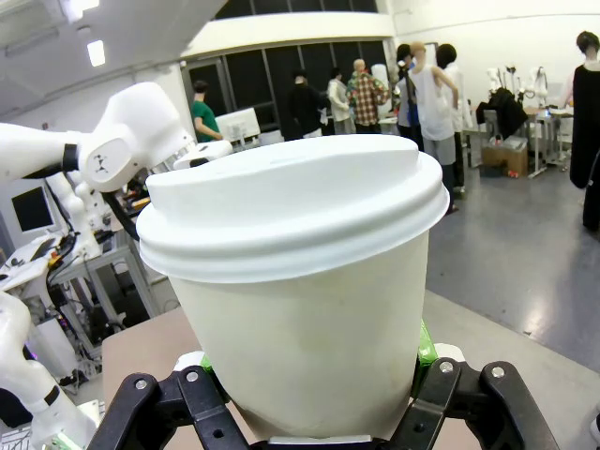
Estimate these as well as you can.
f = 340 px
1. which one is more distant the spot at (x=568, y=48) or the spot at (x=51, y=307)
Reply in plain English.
Between the spot at (x=568, y=48) and the spot at (x=51, y=307), the more distant from the lens is the spot at (x=568, y=48).
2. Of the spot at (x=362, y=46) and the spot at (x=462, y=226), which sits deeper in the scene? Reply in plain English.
When the spot at (x=362, y=46) and the spot at (x=462, y=226) are compared by camera distance, the farther is the spot at (x=362, y=46).
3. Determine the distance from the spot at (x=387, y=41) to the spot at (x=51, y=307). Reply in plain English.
Going straight from the spot at (x=387, y=41) to the spot at (x=51, y=307) covers 7.78 metres.
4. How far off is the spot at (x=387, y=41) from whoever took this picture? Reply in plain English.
The camera sees the spot at (x=387, y=41) at a depth of 6.73 metres.
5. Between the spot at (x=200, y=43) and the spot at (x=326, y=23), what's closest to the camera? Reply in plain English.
Of the spot at (x=200, y=43) and the spot at (x=326, y=23), the lower depth value goes to the spot at (x=200, y=43).
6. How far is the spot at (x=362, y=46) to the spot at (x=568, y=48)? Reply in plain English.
The actual distance between the spot at (x=362, y=46) and the spot at (x=568, y=48) is close to 4.25 metres.
